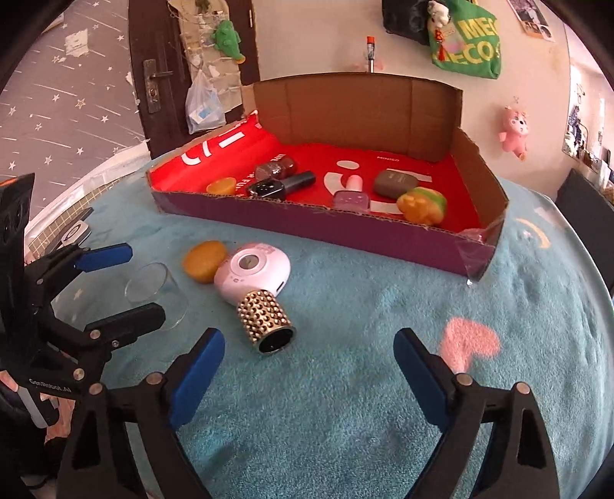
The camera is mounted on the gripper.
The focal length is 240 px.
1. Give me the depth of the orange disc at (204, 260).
16.5cm
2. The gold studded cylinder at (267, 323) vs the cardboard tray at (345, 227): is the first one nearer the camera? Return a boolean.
true
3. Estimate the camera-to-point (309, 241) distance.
19.7cm
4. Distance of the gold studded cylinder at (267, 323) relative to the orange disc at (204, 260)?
8.2cm
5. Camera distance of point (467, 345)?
11.6cm
